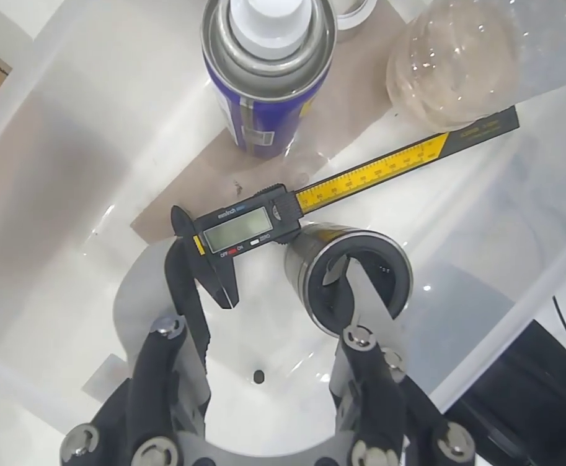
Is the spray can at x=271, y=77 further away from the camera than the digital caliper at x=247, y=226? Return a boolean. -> False
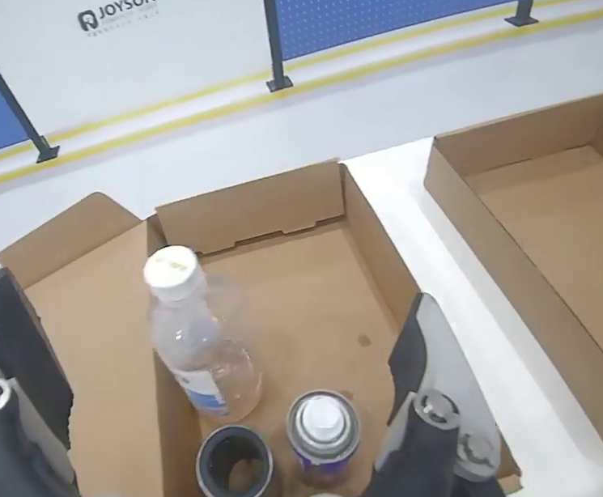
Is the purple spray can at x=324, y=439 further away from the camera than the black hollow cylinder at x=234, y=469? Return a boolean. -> False
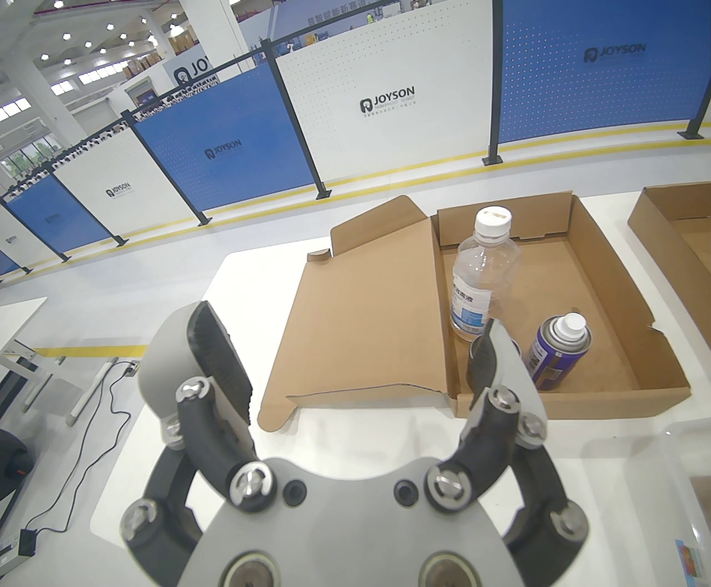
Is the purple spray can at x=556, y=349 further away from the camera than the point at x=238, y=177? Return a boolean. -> False
